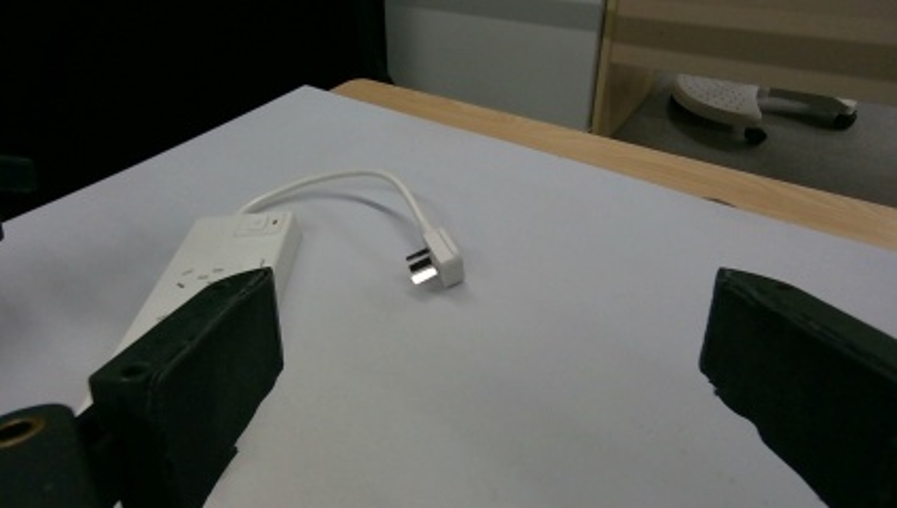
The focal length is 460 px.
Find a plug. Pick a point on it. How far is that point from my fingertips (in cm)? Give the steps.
Where the fingertips would meet: at (484, 280), depth ~ 11.2 cm
Plug: at (436, 261), depth ~ 31.9 cm
Ahead = object depth - fingertip depth = 31.9 - 11.2 = 20.7 cm
Right of the fingertips ~ -1.6 cm
Down from the fingertips ~ -0.1 cm
Total distance = sqrt(ahead**2 + right**2 + down**2) = sqrt(20.7**2 + (-1.6)**2 + (-0.1)**2) = 20.8 cm
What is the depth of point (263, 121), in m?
0.580
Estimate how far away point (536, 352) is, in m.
0.290
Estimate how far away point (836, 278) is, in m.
0.315
